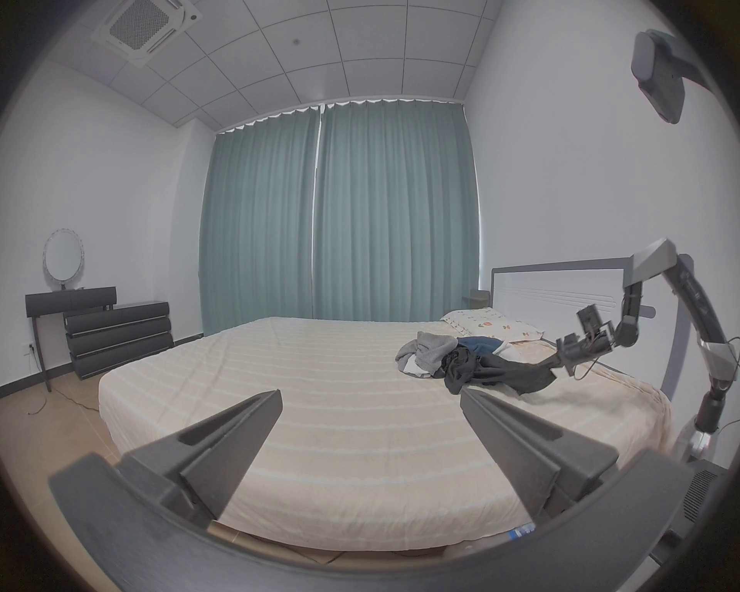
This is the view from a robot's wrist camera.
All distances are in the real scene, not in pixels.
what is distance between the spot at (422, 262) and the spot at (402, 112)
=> 5.8ft.
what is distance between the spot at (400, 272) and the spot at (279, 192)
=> 5.2ft.
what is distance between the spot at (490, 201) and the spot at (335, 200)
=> 4.9ft.
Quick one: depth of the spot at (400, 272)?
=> 6.3ft.
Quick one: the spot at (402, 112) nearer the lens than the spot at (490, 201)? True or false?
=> False.
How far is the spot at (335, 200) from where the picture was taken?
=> 6.3ft.
